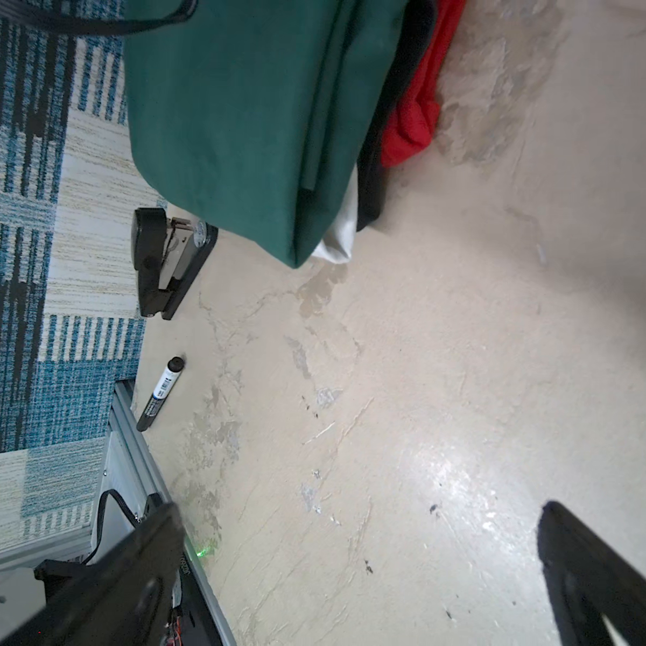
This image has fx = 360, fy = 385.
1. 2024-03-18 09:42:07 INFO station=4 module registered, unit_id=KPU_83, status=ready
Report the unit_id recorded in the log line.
KPU_83
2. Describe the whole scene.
A pale, scuffed surface holds a pile of folded green, black, white and red fabric, with a black stapler and a marker nearby. A blue, white and dark patterned textile runs along the left side, above a metal frame with some cables. Dark gripper fingers show at the lower corners.
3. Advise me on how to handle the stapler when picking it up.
Grip it firmly across the sides of its body, without squeezing the top and base together.
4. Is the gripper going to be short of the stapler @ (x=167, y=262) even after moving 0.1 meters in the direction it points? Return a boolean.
true
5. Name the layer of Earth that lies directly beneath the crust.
The mantle
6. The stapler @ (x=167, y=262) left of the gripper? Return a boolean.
true
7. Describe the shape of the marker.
A slim, straight cylinder
